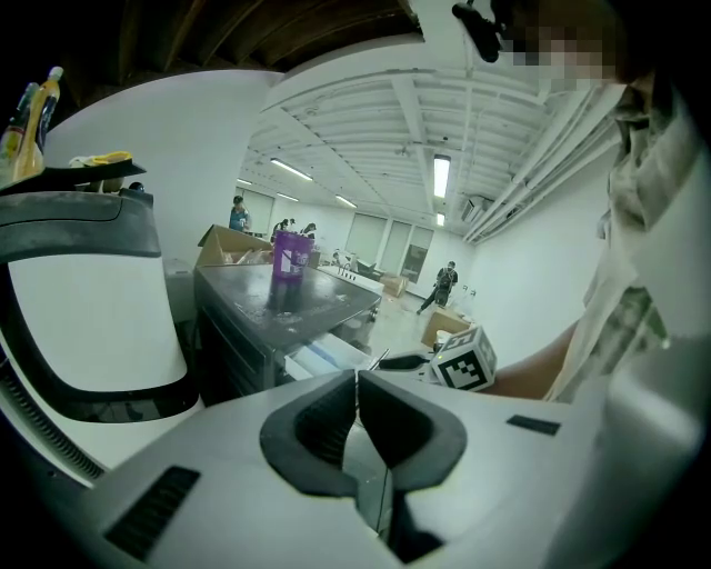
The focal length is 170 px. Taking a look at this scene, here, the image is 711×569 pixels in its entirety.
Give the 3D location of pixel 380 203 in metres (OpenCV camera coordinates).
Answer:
(0.842, -2.642, 5.007)

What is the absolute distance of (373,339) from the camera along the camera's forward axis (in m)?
2.676

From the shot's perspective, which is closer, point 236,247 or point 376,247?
point 236,247

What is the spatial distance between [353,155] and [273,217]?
3.980 metres

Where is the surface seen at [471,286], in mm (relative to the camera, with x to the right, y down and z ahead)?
(3180, -4, 4000)

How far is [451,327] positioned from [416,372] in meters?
2.895

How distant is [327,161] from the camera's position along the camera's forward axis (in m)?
3.324

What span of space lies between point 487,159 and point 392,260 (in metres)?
3.750

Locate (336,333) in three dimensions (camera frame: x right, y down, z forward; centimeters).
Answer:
(-4.8, 12.6, 42.9)

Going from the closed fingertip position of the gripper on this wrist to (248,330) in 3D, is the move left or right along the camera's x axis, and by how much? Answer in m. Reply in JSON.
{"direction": "left", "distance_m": 0.224}

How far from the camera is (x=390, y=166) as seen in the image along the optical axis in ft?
9.334

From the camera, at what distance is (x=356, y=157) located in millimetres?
2875

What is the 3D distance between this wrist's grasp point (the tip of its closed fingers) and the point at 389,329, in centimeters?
321.0

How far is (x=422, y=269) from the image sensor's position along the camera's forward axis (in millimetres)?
4911

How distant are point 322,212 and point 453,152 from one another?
4701 mm

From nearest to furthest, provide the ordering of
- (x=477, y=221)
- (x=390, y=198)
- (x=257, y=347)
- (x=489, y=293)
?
(x=257, y=347) < (x=489, y=293) < (x=477, y=221) < (x=390, y=198)

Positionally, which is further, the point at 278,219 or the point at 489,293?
the point at 278,219

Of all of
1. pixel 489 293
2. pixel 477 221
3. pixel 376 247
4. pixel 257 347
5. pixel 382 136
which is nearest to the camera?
pixel 257 347

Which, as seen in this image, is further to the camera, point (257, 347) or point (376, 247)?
point (376, 247)

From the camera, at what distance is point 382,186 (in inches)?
155.47

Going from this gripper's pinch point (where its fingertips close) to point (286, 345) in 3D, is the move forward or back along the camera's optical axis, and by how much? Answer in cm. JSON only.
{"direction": "forward", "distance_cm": 18.8}

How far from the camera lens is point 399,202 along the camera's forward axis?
15.424 ft

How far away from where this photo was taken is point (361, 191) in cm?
461.8

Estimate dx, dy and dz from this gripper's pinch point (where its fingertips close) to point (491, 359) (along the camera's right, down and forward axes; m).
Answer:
(0.187, 0.051, 0.077)

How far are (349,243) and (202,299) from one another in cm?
529.6

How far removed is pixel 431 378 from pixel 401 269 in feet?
16.767

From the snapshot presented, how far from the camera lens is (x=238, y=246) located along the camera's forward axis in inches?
43.75
